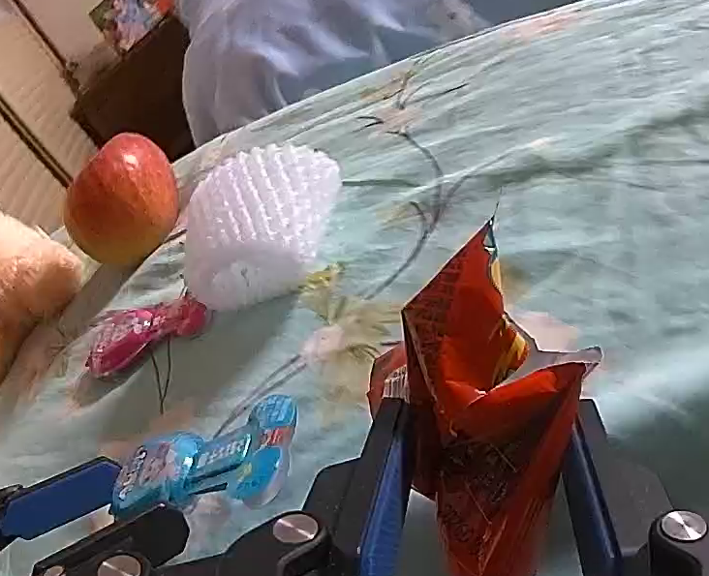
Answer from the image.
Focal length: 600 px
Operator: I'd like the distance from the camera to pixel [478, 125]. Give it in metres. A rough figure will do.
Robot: The distance from the camera to pixel [478, 125] is 0.27m.
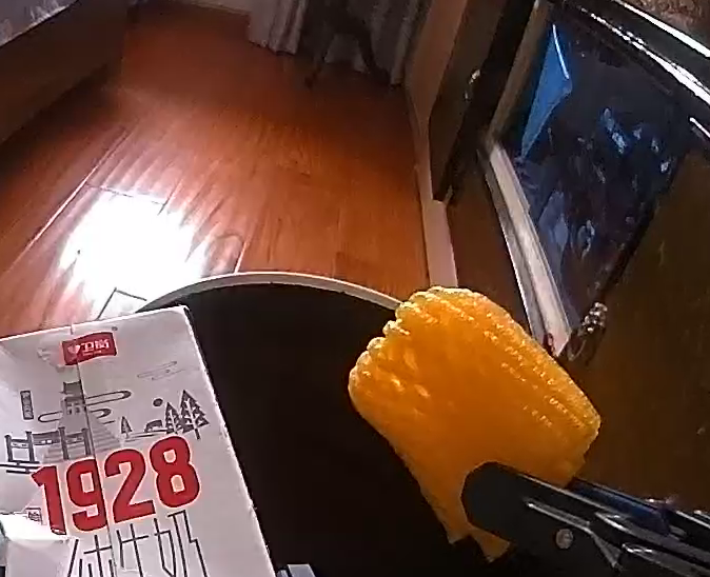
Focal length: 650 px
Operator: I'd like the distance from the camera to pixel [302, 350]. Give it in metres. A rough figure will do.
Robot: The distance from the camera to pixel [302, 350] is 0.30m.
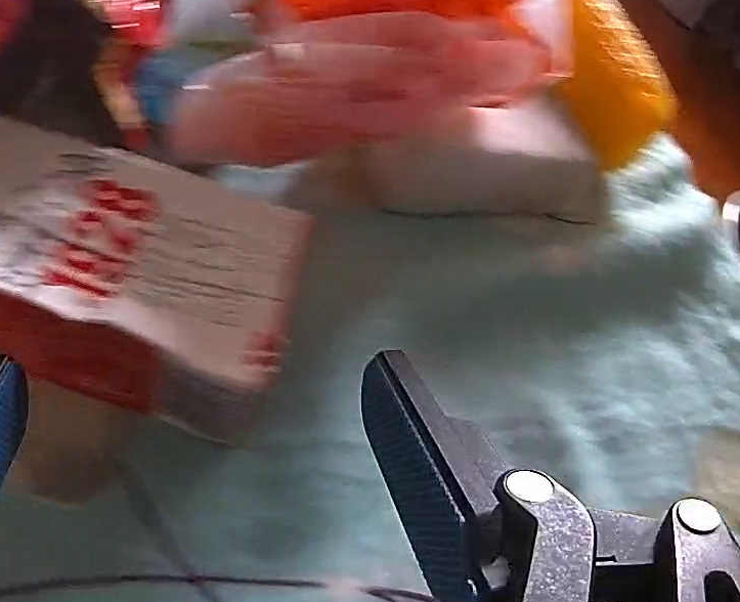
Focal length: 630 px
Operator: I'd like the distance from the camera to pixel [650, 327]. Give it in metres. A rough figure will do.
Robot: The distance from the camera to pixel [650, 327] is 0.21m.
